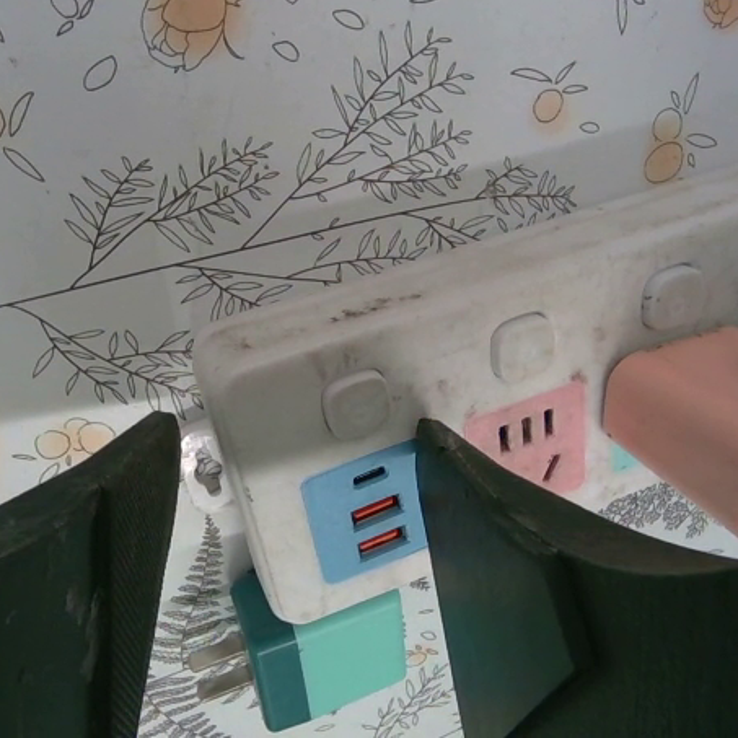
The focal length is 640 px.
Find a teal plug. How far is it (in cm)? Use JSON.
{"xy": [307, 668], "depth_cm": 17.4}
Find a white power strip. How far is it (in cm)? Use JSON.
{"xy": [540, 307], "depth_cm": 14.6}
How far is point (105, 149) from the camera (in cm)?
13.6
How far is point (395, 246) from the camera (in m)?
0.16
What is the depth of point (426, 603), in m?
0.22
